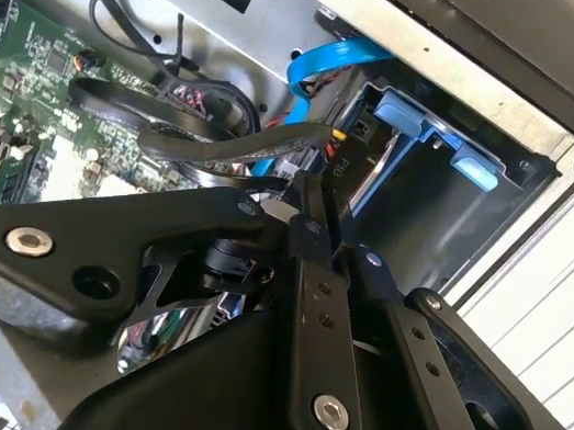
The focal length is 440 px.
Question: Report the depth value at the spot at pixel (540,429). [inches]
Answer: 3.3 inches or so.

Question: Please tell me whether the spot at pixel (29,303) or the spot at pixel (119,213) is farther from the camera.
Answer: That's the spot at pixel (119,213).

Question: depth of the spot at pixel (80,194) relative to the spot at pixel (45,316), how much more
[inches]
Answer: 10.4 inches.

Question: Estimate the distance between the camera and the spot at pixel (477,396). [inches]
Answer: It's about 3.8 inches away.

